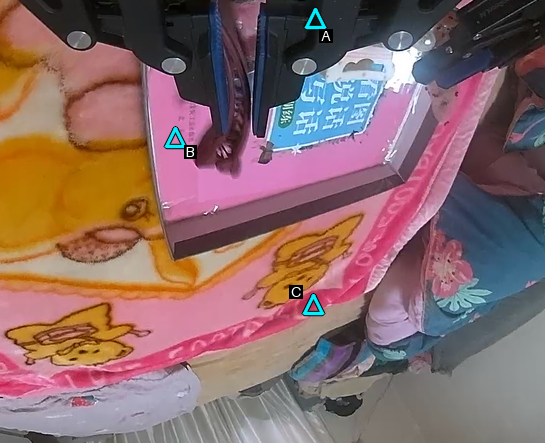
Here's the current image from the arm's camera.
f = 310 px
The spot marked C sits 629 mm from the camera.
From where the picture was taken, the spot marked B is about 206 mm away.
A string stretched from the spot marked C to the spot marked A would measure 615 mm.
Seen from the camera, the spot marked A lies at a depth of 59 mm.
